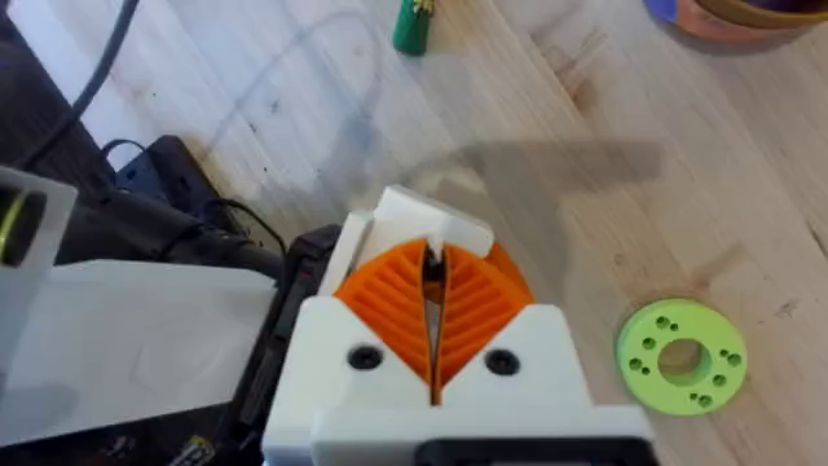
Prompt: Hey, how wide's the green disc @ column 688, row 394? Report lengths in millimetres.
Response: 91 millimeters.

Prompt: how far away is the small dark screw @ column 501, row 360 from the camera in this shot
Report lengths in millimetres.
Response: 120 millimeters.

Prompt: Report the depth value at the green disc @ column 688, row 394. Report lengths in millimetres.
Response: 355 millimeters.

